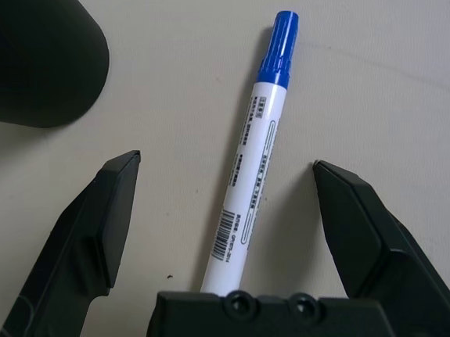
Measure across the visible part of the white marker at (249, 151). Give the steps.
Actual size: about 1.4 cm
Edges: (237, 149), (270, 157)
Size in pixels = sqrt((270 - 237)^2 + (157 - 149)^2) = 34 px
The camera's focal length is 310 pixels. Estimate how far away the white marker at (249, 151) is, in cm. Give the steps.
Depth = focal length * actual size / size in pixels = 310 * 1.4 / 34 = 12.8 cm
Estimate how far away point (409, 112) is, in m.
0.13
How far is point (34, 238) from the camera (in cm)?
15.3
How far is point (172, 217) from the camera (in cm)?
14.1
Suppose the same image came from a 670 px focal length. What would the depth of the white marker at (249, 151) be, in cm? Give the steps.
Depth = focal length * actual size / size in pixels = 670 * 1.4 / 34 = 27.6 cm
